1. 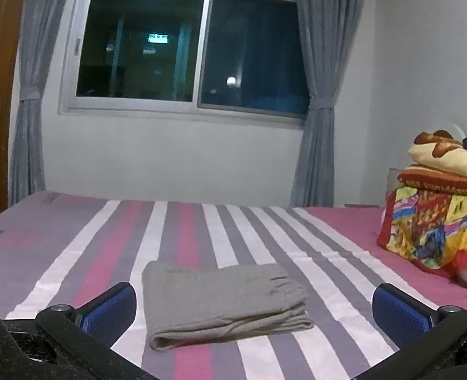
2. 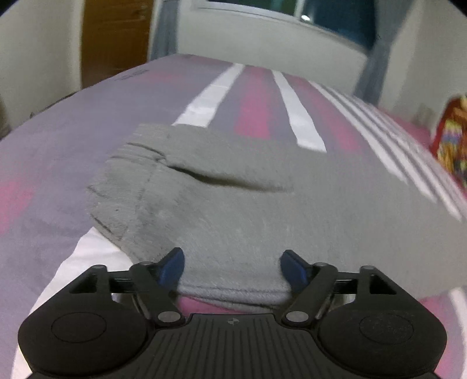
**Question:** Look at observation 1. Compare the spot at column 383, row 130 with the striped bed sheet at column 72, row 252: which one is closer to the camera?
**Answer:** the striped bed sheet at column 72, row 252

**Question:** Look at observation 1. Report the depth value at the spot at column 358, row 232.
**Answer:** approx. 127.6 centimeters

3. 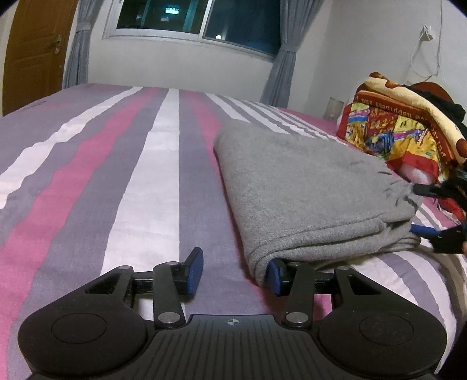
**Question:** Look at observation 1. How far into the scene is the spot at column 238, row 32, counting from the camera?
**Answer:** approx. 216.4 centimeters

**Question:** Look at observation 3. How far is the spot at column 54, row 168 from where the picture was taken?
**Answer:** approx. 21.1 centimeters

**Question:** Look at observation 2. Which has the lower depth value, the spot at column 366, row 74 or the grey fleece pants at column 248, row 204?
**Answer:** the grey fleece pants at column 248, row 204

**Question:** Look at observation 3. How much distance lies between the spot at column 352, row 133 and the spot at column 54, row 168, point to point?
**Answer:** approx. 106.1 centimeters

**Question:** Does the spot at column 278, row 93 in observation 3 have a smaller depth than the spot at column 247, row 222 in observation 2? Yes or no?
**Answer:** no

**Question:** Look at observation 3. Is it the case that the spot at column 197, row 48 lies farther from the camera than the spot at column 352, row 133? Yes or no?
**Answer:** yes

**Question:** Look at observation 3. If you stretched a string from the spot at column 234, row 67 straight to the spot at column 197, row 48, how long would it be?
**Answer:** approx. 37.7 centimeters

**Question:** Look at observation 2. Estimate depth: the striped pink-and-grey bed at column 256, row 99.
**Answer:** approx. 41.9 centimeters

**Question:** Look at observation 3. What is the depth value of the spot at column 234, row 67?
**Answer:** approx. 165.2 centimeters

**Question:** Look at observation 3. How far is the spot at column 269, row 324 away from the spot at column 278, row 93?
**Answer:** approx. 210.8 centimeters

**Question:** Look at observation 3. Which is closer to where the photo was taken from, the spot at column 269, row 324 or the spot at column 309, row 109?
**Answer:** the spot at column 269, row 324

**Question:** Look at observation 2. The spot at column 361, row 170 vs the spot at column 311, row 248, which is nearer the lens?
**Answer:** the spot at column 311, row 248

